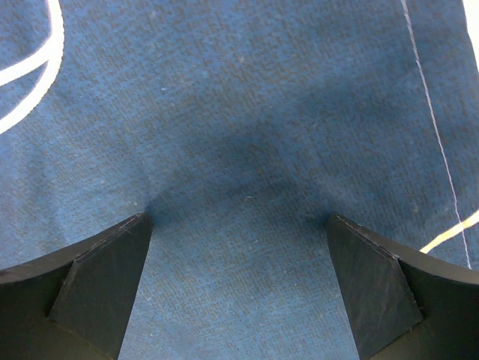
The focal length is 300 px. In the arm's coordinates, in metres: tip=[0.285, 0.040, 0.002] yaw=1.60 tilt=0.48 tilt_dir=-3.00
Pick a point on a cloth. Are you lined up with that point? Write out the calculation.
Cloth: pixel (239, 150)
Where the gripper would land: (237, 219)
Offset right in the image ≈ 0.002 m
Offset up in the image ≈ 0.036 m
Image right, in the arm's axes = (cos(yaw), sin(yaw)) = (cos(1.60), sin(1.60)) = (-0.029, 1.000)
Image up, in the arm's axes = (-sin(yaw), cos(yaw)) = (-1.000, -0.029)
Move = offset right × image right + offset up × image up = 0.002 × (-0.029, 1.000) + 0.036 × (-1.000, -0.029) = (-0.036, 0.001) m
Target = tip + move = (0.285, 0.040) + (-0.036, 0.001) = (0.249, 0.041) m
Distance to move = √((-0.036)² + 0.001²) = 0.036 m
Lined up (within 0.02 m)? 0.036 ≥ 0.02, so no
